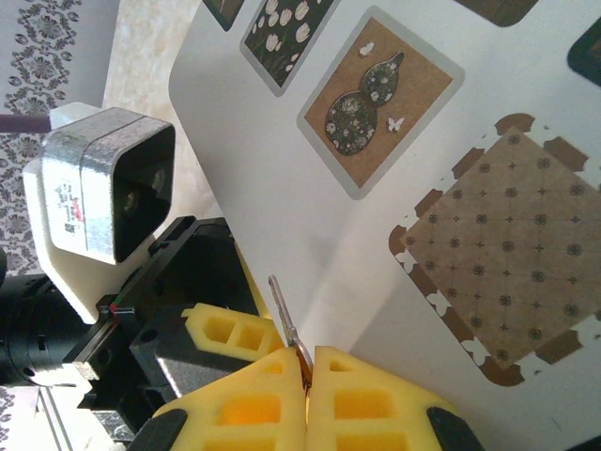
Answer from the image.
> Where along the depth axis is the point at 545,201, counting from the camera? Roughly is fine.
65 millimetres
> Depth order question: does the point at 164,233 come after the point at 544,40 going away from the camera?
yes
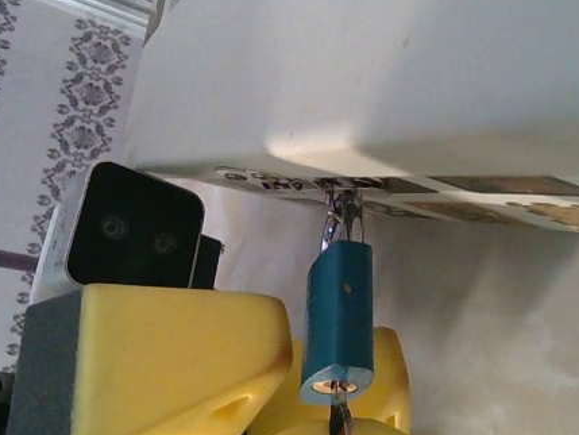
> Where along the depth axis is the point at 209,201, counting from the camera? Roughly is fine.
386 millimetres
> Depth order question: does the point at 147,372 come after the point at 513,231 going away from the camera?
no
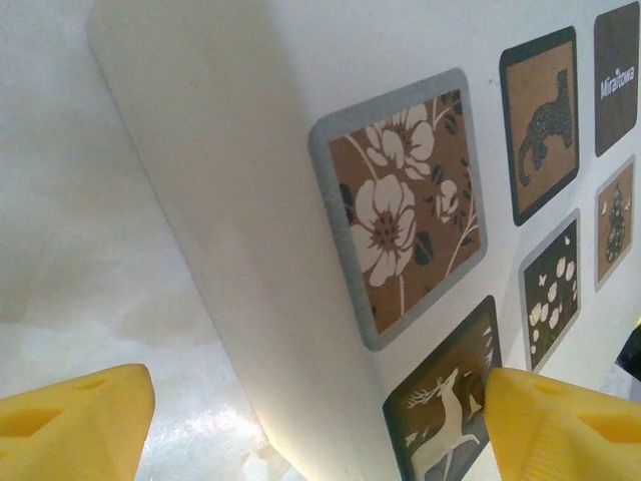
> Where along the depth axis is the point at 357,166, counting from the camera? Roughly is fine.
57 millimetres
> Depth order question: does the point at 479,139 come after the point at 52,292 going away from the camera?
no
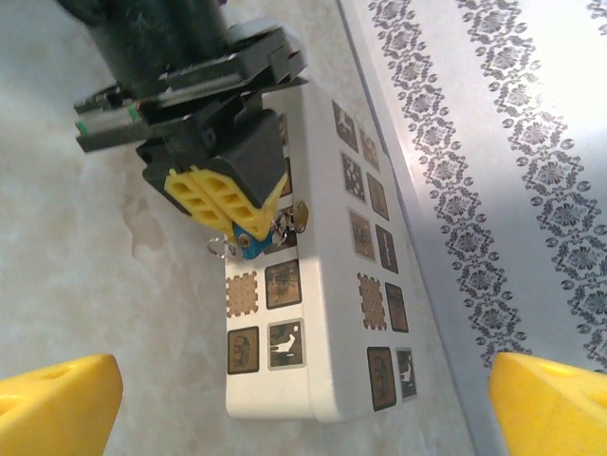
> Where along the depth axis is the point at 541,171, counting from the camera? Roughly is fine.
514 millimetres
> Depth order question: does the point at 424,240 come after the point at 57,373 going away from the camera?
yes
